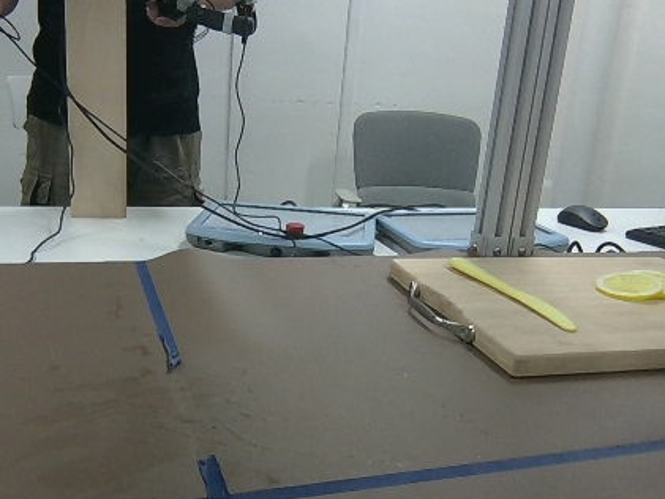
[request] the depth at the point at x=288, y=71?
[reply] about 265.3 centimeters
[request] For this image, determine the depth of the point at x=48, y=386.
[reply] about 45.2 centimeters
[request] I'd like the distance from the camera to the point at x=313, y=237.
[reply] about 113.2 centimeters
[request] Does the camera see the point at x=624, y=19 at a greater distance than the point at x=422, y=403?
[reply] yes
